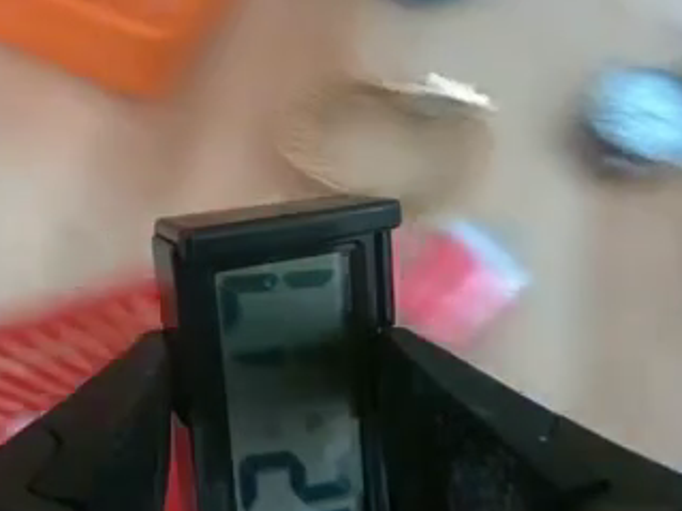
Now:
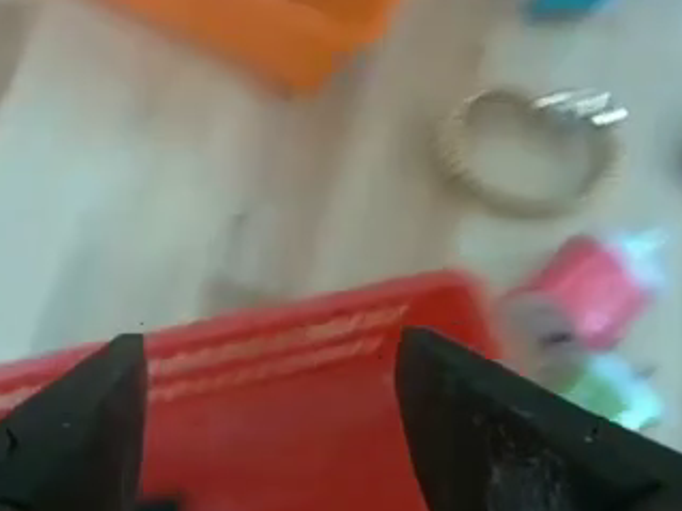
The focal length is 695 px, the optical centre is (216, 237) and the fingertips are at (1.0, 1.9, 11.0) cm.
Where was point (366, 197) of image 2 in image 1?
[210, 201]
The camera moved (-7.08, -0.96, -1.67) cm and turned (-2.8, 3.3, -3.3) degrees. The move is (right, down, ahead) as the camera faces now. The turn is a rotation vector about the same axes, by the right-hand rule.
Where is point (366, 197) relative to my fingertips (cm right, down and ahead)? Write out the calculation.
Same point in image 1: (210, 201)
Lens distortion: small
Corrected for the turn = (210, 201) rotated by (2.8, -3.3, 3.3) degrees = (173, 165)
Disparity in x = 173 - 366 = -193 px
Pixels from centre = 173 - 216 = -43 px
Depth = (focal length * move right - pixels from centre * move ahead) / disparity = (695 * (-7.08) - (-43) * (-1.67)) / (-193) = (-4920.6 - 71.81) / (-193) = -4992.41 / (-193) = 25.9 cm
Right of the camera = (x - centre x) * depth / focal length = (366 - 216) * 25.9 / 695 = 5.6 cm
Down from the camera = (y - centre y) * depth / focal length = (197 - 237) * 25.9 / 695 = -1.5 cm
Offset = (right, down, depth) - fingertips = (5.6, -1.5, 25.9) - (1.0, 1.9, 11.0) = (4.6, -3.4, 14.9) cm
Between the fingers? no
